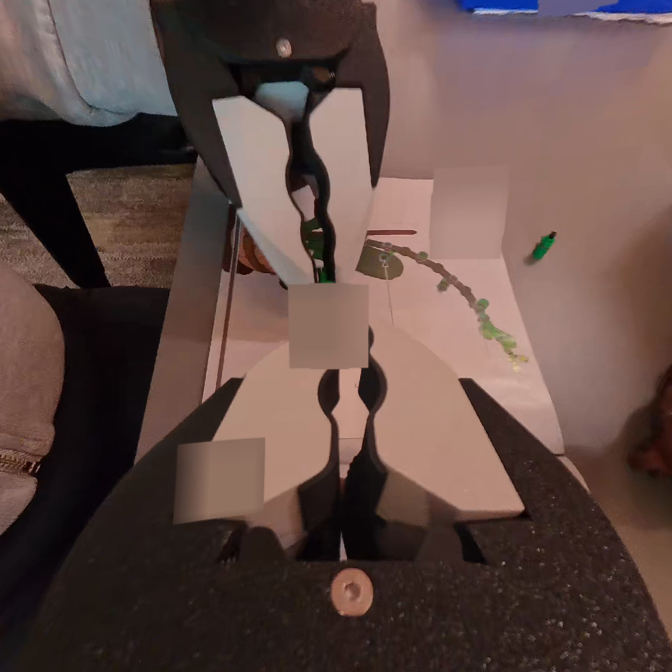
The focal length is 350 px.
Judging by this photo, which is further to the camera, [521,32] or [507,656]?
[521,32]

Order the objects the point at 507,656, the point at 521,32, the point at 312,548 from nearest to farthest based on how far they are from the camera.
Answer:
the point at 507,656, the point at 312,548, the point at 521,32

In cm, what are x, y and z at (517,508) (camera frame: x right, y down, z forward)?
(3.3, 3.1, 6.1)

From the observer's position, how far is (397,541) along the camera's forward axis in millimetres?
144

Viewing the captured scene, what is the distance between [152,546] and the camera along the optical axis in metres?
0.059

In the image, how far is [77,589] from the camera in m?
0.054

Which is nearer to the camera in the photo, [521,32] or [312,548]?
[312,548]

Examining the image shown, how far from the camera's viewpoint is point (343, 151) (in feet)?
0.531

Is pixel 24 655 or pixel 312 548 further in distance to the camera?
pixel 312 548

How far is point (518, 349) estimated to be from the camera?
0.193m

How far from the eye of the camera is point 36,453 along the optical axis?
206mm

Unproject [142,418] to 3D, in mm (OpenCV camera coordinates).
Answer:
(-165, 72, 313)

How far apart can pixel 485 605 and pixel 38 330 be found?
0.918 feet

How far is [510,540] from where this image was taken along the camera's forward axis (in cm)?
5.6

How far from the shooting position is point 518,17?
39.3cm

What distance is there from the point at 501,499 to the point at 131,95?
0.294m

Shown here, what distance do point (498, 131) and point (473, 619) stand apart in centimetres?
34.3

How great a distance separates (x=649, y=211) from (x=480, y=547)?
1.020ft

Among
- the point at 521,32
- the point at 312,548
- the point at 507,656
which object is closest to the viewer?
the point at 507,656

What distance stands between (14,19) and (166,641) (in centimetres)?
32.2

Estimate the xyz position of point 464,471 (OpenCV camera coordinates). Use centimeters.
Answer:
(2.6, 2.7, 6.8)

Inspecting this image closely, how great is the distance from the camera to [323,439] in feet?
0.251

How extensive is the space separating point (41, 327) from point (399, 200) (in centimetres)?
24.8
